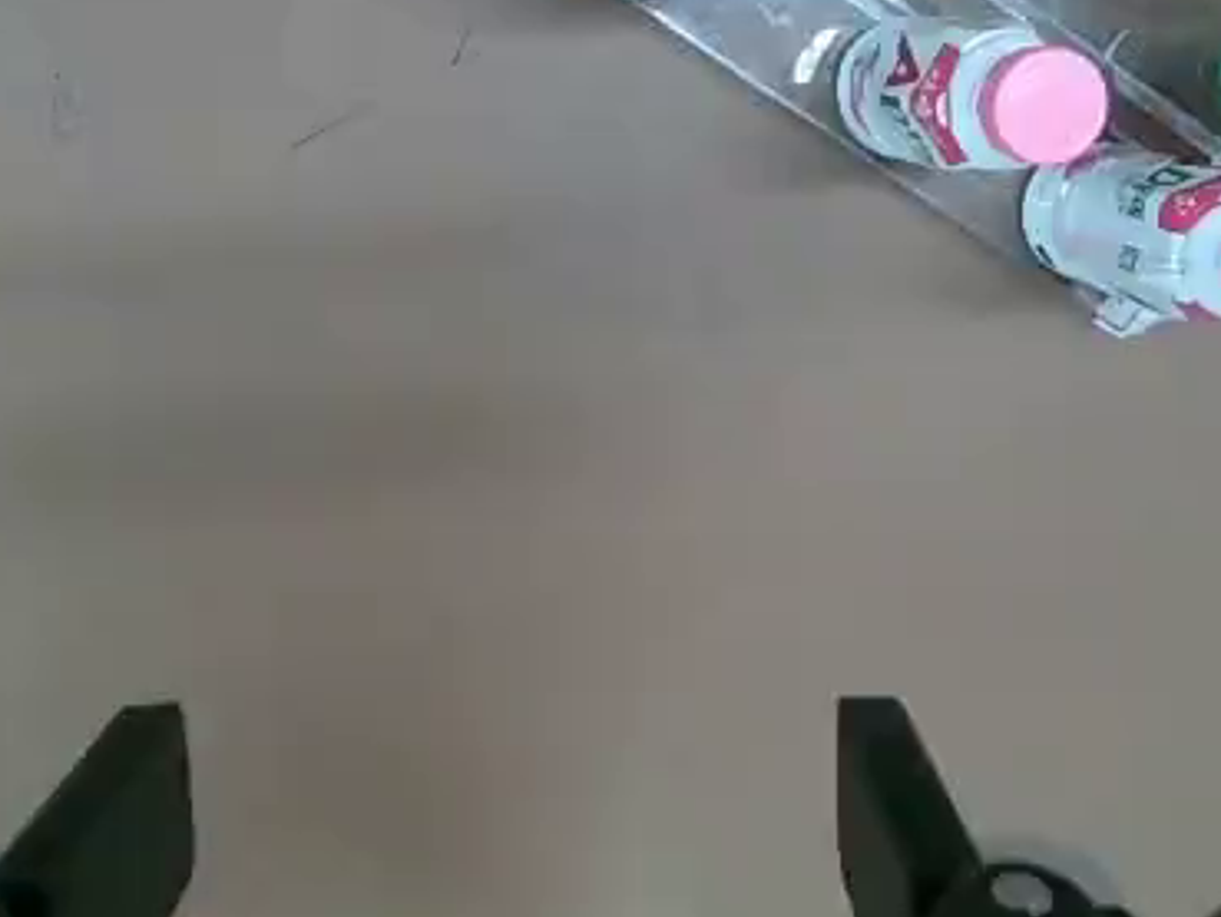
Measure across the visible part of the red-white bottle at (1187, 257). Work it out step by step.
Physical size: about 5.7 cm
Endpoints: (1174, 315), (1209, 170)
Apparent size = sqrt((1209 - 1174)^2 + (315 - 170)^2) = 149 px
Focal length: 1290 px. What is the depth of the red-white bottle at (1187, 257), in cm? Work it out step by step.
Distance from the camera = focal length * physical size / apparent size = 1290 * 5.7 / 149 = 49.3 cm
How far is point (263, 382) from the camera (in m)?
0.641
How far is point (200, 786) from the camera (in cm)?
67.9
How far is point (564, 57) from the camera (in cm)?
61.6
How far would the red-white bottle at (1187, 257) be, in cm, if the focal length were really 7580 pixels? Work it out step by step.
Distance from the camera = focal length * physical size / apparent size = 7580 * 5.7 / 149 = 290.0 cm
